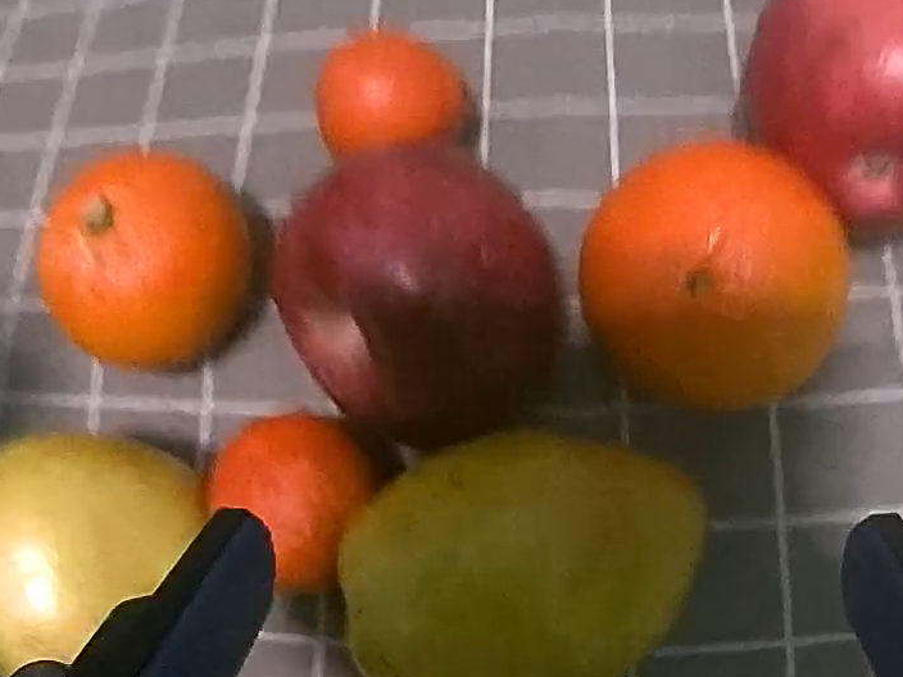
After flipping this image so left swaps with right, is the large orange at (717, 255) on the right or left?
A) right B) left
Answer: B
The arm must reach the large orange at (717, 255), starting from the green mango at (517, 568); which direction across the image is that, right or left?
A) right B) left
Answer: A
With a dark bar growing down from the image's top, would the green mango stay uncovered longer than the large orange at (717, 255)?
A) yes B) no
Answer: A
